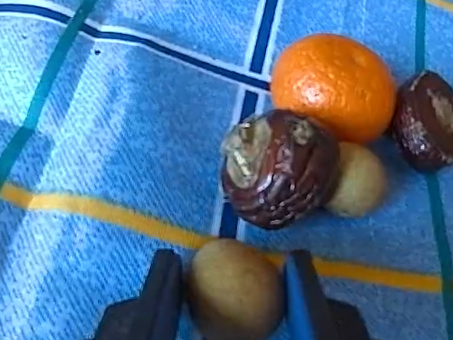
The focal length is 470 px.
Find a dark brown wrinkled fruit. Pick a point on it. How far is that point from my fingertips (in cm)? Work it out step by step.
Where the fingertips would meet: at (229, 269), depth ~ 13.1 cm
Dark brown wrinkled fruit: at (280, 160), depth ~ 13.2 cm
Ahead = object depth - fingertip depth = 13.2 - 13.1 = 0.1 cm
Right of the fingertips ~ 1.4 cm
Down from the fingertips ~ -3.1 cm
Distance = sqrt(ahead**2 + right**2 + down**2) = sqrt(0.1**2 + 1.4**2 + (-3.1)**2) = 3.4 cm
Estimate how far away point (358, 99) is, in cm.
15.8
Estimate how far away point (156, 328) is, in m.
0.085
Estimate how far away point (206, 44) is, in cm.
20.0
